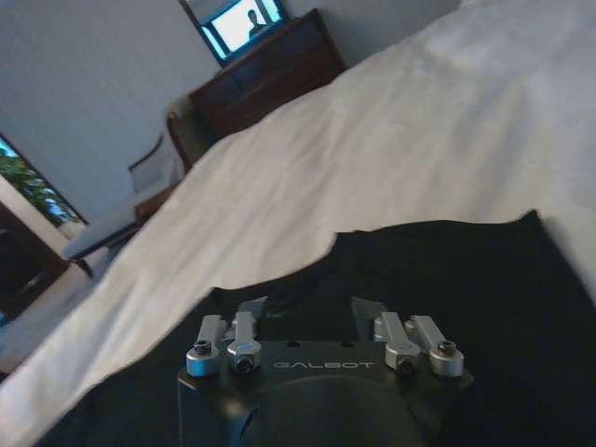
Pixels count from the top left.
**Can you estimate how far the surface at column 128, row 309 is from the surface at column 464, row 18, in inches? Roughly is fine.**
Estimated: 40 inches.

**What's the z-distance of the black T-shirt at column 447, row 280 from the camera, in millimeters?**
Depth: 278 millimeters.

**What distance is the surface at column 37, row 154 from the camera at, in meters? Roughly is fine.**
3.72 meters from the camera.

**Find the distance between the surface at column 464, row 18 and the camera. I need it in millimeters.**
The camera is 903 millimeters from the surface at column 464, row 18.

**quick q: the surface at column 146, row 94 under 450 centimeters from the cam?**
yes

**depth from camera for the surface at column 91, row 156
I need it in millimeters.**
3690 millimeters from the camera.

